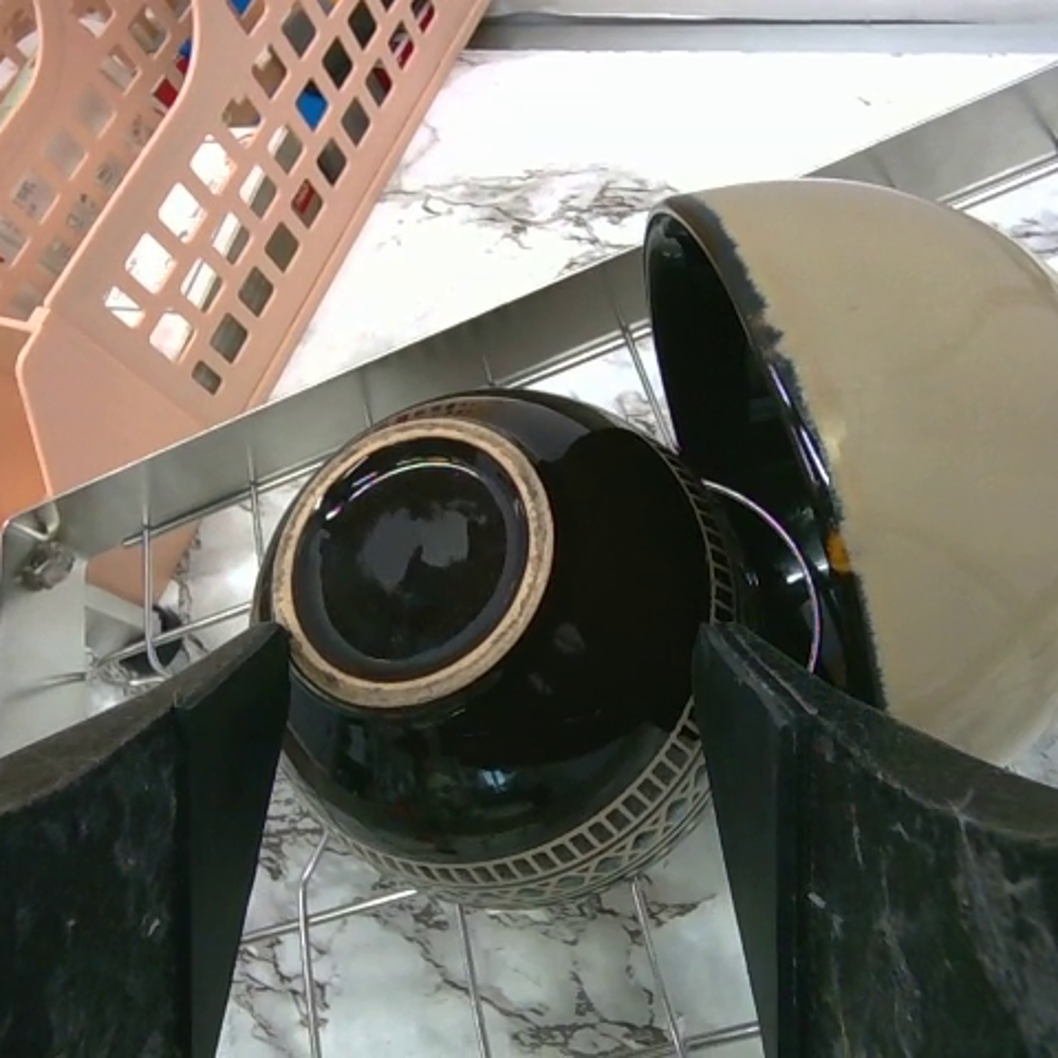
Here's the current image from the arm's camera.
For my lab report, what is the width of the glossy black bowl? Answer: 77 millimetres
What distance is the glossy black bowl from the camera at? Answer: 138 millimetres
